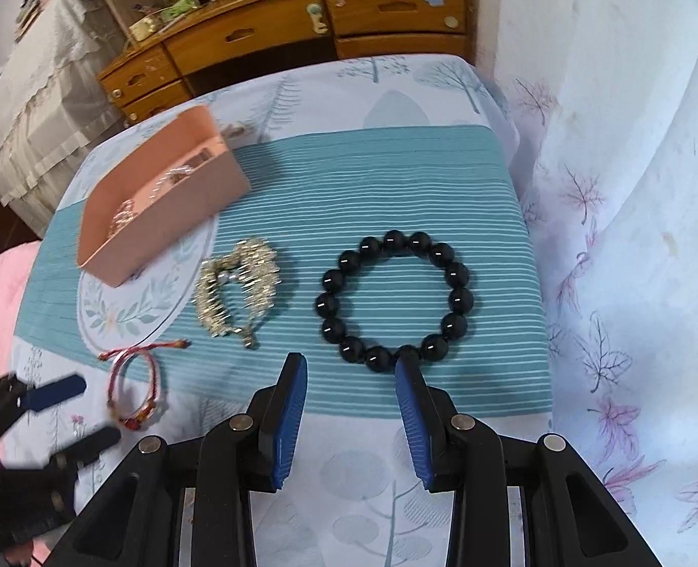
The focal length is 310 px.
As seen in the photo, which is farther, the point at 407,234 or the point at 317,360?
the point at 407,234

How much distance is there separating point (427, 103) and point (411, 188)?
11.5 centimetres

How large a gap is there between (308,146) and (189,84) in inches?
33.38

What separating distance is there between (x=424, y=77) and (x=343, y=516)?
1.287 ft

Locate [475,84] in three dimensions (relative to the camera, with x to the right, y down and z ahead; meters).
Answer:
(0.137, -0.218, 0.269)

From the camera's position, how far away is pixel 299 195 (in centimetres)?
23.3

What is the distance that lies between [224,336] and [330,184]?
0.445ft

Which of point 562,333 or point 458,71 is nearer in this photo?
point 458,71

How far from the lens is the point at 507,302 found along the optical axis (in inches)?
6.65

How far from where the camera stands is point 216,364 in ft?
0.61

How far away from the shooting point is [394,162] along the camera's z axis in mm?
231

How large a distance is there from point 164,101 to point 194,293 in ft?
3.27

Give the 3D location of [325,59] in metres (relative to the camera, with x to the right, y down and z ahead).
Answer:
(-0.064, -0.607, 0.684)

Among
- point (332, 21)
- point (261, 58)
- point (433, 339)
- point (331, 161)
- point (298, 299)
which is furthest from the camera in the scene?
point (261, 58)

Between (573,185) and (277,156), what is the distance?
0.37m

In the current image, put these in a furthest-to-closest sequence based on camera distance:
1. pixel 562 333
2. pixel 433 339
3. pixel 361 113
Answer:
pixel 562 333, pixel 361 113, pixel 433 339

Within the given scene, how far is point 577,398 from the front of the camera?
0.977 feet

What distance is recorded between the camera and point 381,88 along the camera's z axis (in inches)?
11.10

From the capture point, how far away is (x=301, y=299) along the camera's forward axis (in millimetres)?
195

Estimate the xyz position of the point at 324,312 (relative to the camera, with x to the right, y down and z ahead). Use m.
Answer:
(-0.014, 0.017, 0.177)

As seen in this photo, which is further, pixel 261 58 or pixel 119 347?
pixel 261 58

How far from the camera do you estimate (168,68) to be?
0.67 metres

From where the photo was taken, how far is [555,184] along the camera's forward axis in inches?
13.40
